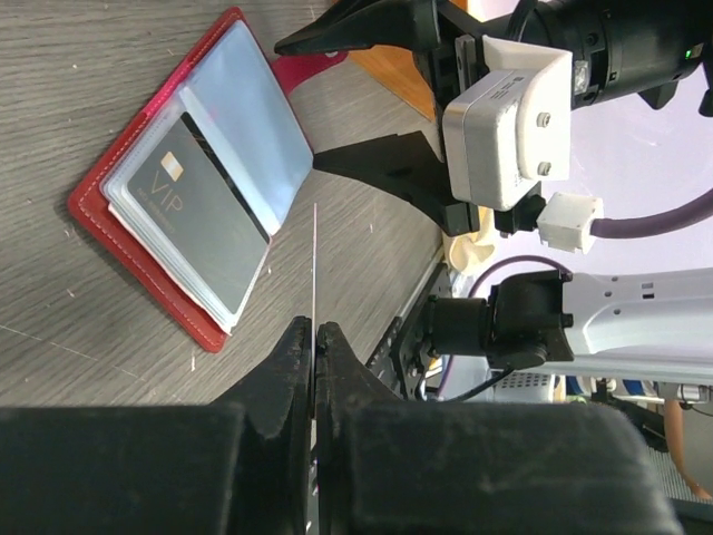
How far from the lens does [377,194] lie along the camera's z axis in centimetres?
43.8

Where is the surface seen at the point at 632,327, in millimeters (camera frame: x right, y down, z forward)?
(233, 51, 426)

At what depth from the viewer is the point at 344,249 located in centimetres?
37.6

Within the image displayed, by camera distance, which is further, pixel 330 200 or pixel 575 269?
pixel 575 269

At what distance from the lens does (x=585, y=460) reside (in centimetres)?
3.3

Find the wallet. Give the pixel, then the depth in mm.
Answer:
[139,230], 186 mm

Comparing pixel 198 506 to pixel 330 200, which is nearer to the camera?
pixel 198 506

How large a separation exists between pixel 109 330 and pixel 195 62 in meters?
0.134

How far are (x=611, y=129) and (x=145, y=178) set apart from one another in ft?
2.188

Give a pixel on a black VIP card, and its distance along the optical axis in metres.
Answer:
(198, 219), 0.216 metres

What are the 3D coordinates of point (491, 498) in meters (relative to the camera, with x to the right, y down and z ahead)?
(0.009, 0.015, 0.031)

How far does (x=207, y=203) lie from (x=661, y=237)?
70.2 cm

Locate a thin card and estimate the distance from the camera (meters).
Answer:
[315, 261], 0.336 meters

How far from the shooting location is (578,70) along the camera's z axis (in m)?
0.236

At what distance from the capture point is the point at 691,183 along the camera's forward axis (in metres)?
0.673

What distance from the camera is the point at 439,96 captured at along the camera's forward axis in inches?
10.34

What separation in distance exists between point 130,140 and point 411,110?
0.397 metres

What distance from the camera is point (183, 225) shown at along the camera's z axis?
8.15 inches

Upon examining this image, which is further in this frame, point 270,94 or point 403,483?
point 270,94

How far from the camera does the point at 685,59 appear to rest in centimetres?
24.4
